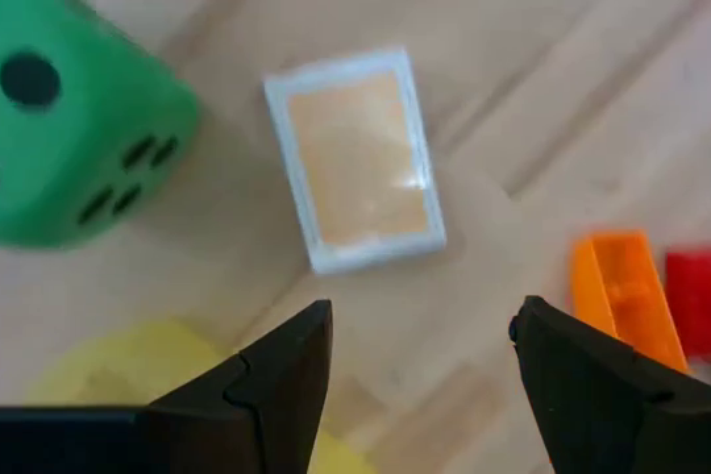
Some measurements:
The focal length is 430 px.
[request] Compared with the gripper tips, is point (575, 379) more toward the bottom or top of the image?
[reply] bottom
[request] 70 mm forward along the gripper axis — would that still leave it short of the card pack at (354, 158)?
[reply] yes
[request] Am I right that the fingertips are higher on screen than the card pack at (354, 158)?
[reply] no
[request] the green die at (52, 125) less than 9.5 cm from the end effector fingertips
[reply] no
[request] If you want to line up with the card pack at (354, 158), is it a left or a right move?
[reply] left
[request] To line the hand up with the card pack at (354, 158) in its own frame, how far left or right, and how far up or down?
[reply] 24 mm left, 24 mm up
